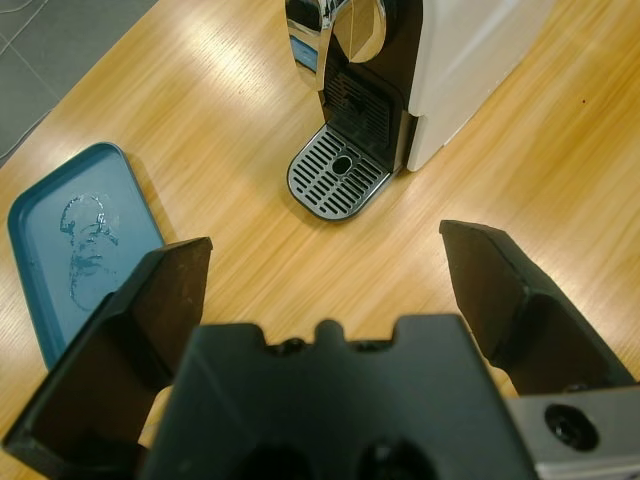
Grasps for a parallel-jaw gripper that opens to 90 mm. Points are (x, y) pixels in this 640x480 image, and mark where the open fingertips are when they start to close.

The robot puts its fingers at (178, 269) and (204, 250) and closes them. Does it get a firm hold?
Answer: No

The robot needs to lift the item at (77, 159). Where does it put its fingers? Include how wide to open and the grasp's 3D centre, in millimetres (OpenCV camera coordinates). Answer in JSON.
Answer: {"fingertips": [[47, 170], [52, 199]], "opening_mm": 43, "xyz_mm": [-335, -90, 353]}

